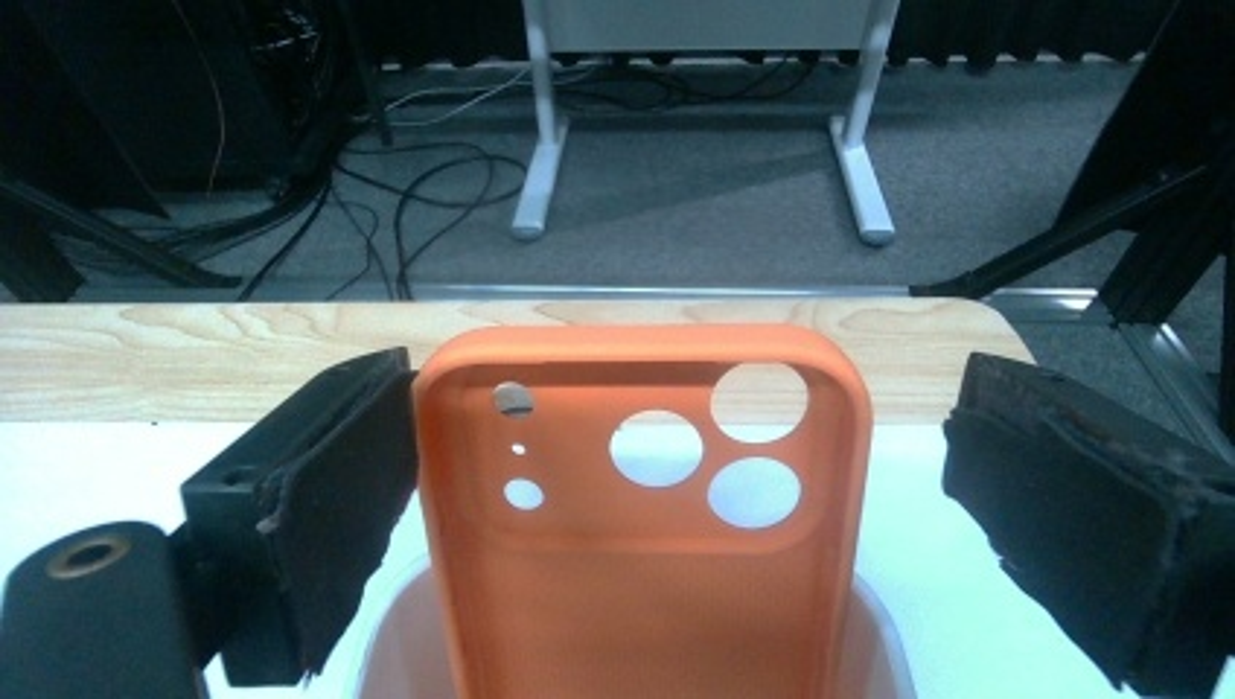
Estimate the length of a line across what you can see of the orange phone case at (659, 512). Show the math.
True size ≈ 6.6 cm
Opposite edges: (426, 512), (857, 512)
Apparent size = 857 - 426 = 431 px
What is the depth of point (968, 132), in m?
1.64
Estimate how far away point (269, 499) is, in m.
0.06
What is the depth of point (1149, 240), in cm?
108.9
